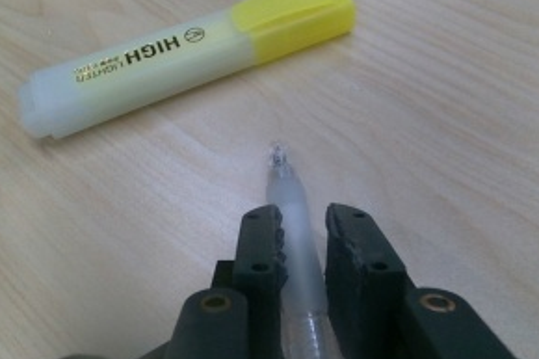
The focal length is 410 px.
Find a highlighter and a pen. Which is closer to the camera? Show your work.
Highlighter: pixel (90, 90), depth ≈ 13.3 cm
Pen: pixel (309, 341), depth ≈ 8.5 cm
Depths: 8.5 < 13.3
Closer to the camera: pen
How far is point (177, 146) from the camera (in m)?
0.138
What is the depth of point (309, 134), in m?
0.135
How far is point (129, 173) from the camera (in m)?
0.135
